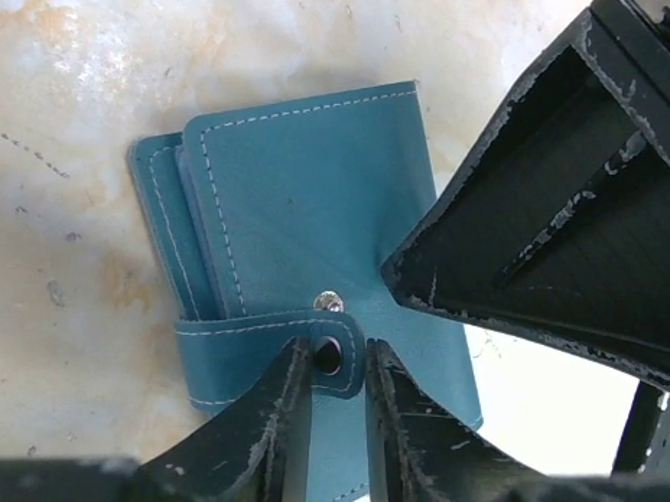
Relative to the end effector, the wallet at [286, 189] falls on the left.
